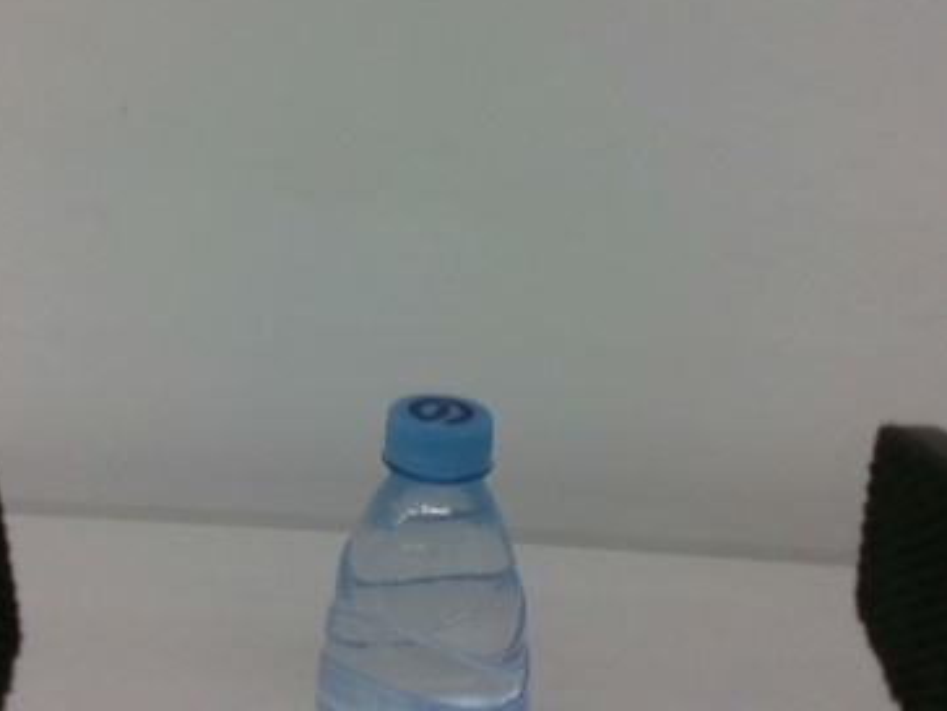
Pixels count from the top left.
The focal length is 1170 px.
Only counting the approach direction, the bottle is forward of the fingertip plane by 181 millimeters.
